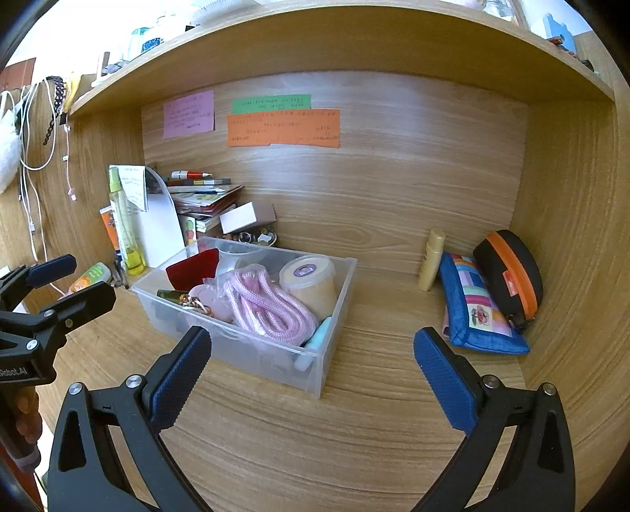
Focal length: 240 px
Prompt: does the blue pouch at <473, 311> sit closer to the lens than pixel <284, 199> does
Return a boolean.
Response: True

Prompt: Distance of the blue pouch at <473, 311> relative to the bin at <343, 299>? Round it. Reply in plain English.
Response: The 3D distance between the bin at <343, 299> and the blue pouch at <473, 311> comes to 16 centimetres.

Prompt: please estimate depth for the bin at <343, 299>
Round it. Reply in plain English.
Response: The depth of the bin at <343, 299> is 24 centimetres.

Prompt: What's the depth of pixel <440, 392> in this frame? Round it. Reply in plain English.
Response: The z-distance from the camera to pixel <440, 392> is 7 centimetres.

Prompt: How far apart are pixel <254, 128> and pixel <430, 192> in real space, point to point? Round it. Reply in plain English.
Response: Pixel <254, 128> and pixel <430, 192> are 31 centimetres apart.

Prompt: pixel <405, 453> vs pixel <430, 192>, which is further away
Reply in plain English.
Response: Of pixel <405, 453> and pixel <430, 192>, the more distant from the viewpoint is pixel <430, 192>.

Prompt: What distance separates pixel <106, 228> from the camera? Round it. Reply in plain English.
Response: The distance from the camera to pixel <106, 228> comes out to 39 centimetres.

